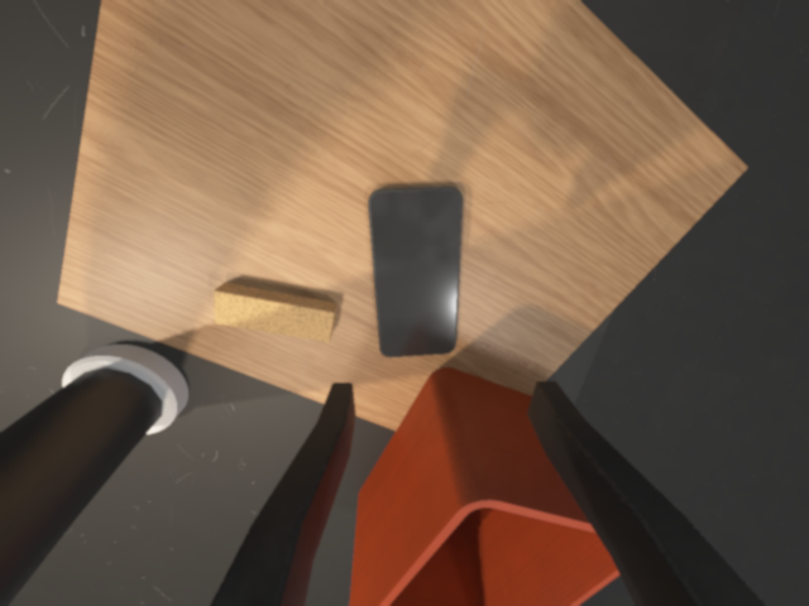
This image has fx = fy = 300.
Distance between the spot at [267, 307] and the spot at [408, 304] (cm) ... 11.2 centimetres
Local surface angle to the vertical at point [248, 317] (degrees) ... 90 degrees
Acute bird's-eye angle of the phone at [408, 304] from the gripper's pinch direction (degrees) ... 88 degrees
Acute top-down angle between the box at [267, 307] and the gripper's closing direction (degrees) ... 13 degrees
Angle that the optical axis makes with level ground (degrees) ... 65 degrees
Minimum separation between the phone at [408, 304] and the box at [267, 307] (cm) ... 3.3 centimetres
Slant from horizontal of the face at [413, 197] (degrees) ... 1 degree
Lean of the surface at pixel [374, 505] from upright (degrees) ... 0 degrees
